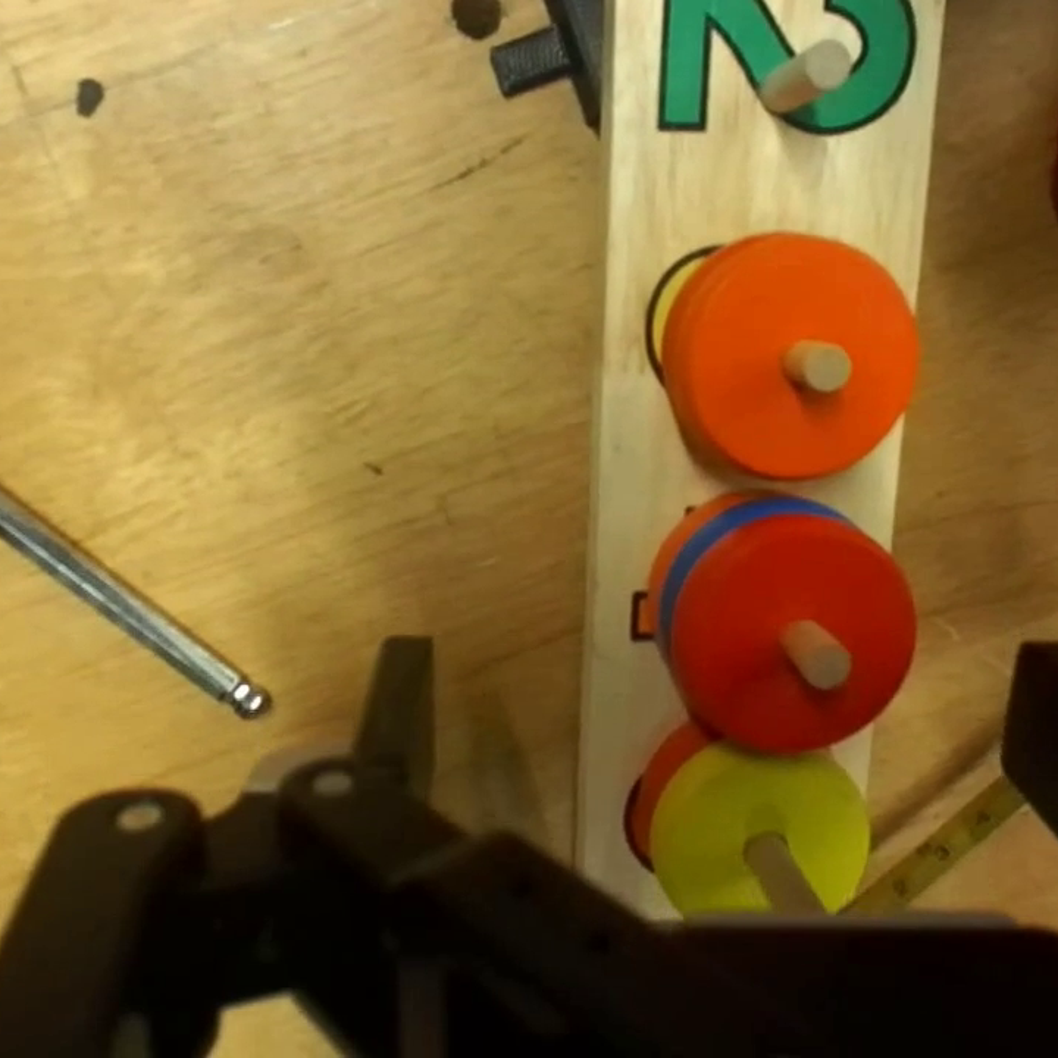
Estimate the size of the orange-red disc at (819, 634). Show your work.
Real span ≈ 3.6 cm
Opposite edges: (673, 634), (914, 634)
Apparent span = 914 − 673 = 241 px
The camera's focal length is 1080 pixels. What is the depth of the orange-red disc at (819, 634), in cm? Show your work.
Distance = focal length × real span / apparent span = 1080 × 3.6 / 241 = 16.1 cm
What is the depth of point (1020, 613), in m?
0.21
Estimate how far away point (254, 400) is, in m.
0.20
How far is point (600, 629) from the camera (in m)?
0.19
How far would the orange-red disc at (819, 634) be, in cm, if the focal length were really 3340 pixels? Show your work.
Distance = focal length × real span / apparent span = 3340 × 3.6 / 241 = 49.9 cm
